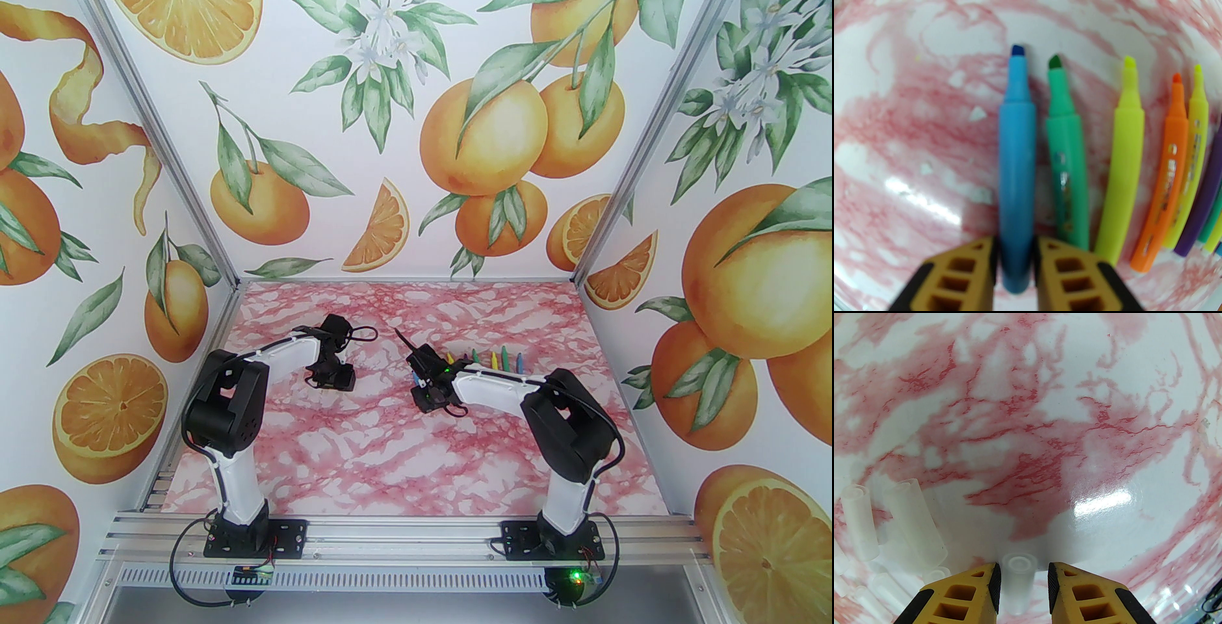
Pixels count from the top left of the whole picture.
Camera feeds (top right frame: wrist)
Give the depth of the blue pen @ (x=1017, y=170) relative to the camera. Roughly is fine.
8 centimetres.
